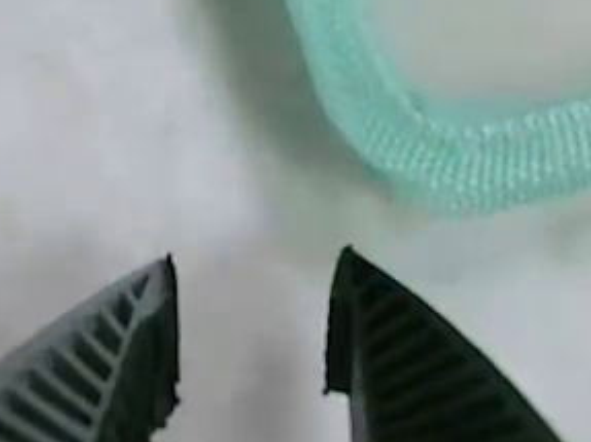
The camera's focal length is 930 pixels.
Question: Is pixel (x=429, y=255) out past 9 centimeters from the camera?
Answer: yes

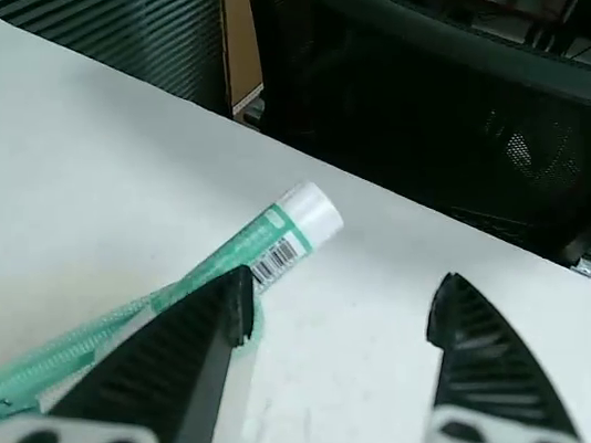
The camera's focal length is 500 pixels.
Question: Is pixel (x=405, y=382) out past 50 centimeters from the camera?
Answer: no

